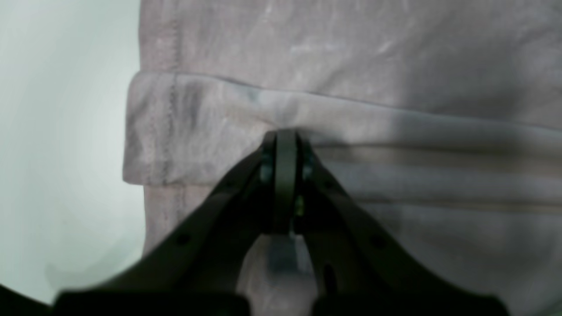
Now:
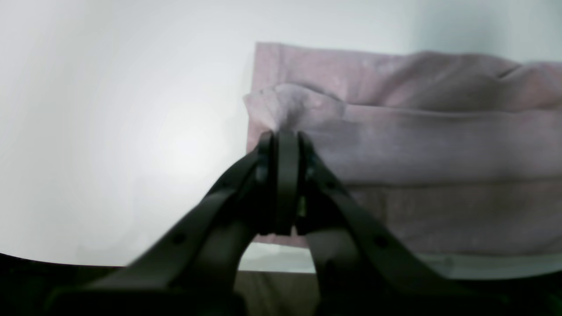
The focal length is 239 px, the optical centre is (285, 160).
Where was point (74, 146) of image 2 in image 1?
out of view
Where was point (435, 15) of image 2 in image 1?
out of view
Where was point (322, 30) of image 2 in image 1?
out of view
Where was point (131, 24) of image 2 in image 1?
out of view
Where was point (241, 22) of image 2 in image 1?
out of view
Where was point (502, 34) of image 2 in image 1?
out of view
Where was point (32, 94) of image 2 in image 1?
out of view
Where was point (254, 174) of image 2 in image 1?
on the gripper
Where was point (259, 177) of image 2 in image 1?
on the gripper
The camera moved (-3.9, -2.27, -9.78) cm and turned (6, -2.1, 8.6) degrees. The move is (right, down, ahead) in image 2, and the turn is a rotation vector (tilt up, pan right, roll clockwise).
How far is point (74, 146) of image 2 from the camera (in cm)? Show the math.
Match in image 1: out of view, so can't triangulate
Depth by eye ≈ 20.7 cm
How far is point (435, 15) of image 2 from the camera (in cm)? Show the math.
Match in image 1: out of view, so can't triangulate
Depth by eye ≈ 18.2 cm
